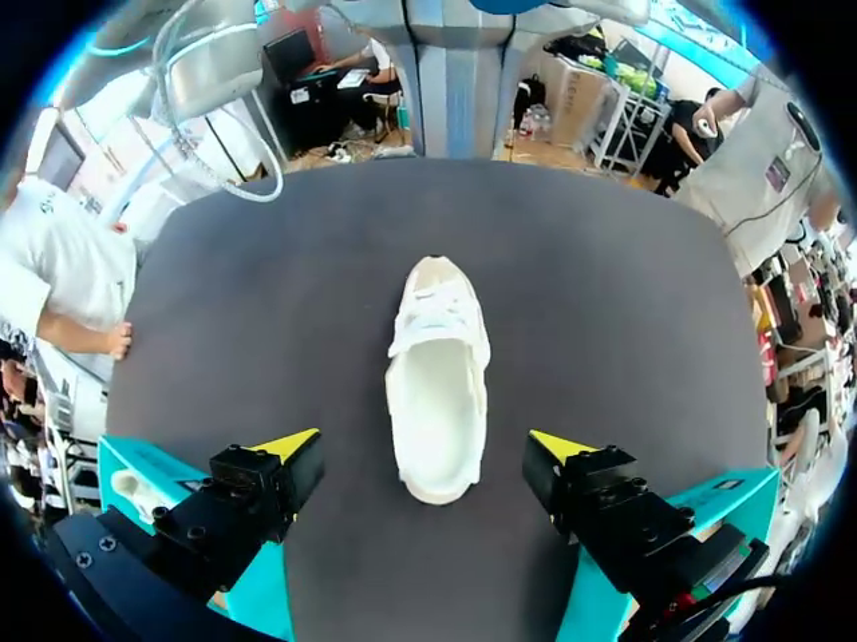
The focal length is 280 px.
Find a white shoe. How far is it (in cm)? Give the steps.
Position in the image: (453, 397)
Endpoints: (386, 378), (483, 382)
Size in the image = √((483 − 386)² + (382 − 378)²) = 97 px
Actual size ≈ 8.8 cm
Depth = focal length × actual size ÷ size in the image = 280 × 8.8 ÷ 97 = 25.4 cm
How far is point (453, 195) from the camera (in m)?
0.466
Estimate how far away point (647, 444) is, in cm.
29.1
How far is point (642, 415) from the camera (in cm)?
30.8
